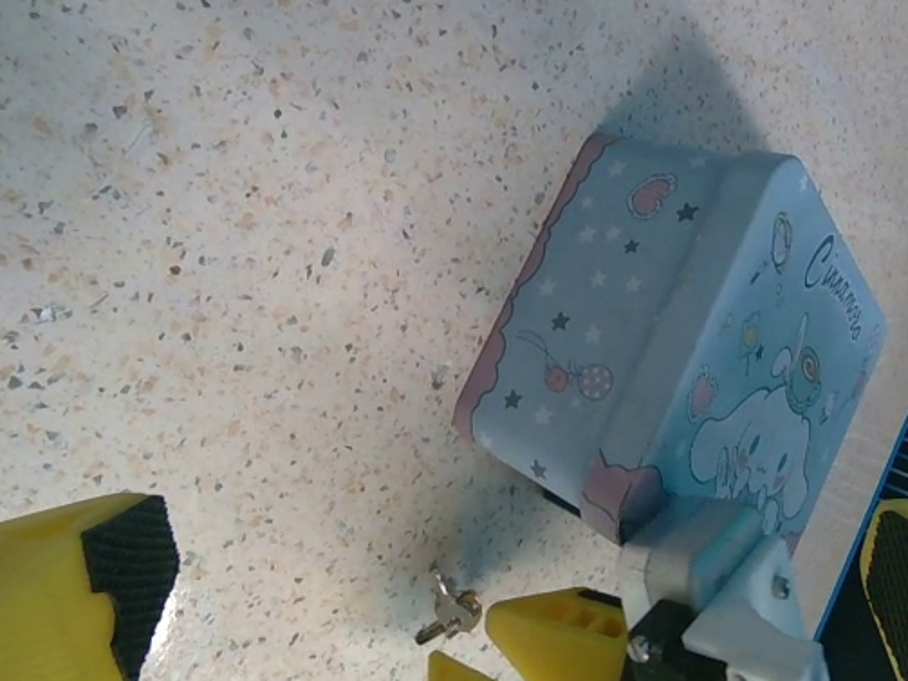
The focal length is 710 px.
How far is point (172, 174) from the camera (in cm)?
16.1
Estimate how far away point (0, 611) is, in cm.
6.5
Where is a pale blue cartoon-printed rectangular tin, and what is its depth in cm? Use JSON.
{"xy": [681, 347], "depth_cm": 20.3}
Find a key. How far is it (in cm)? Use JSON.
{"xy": [457, 609], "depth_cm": 27.1}
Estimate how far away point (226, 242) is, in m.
0.174
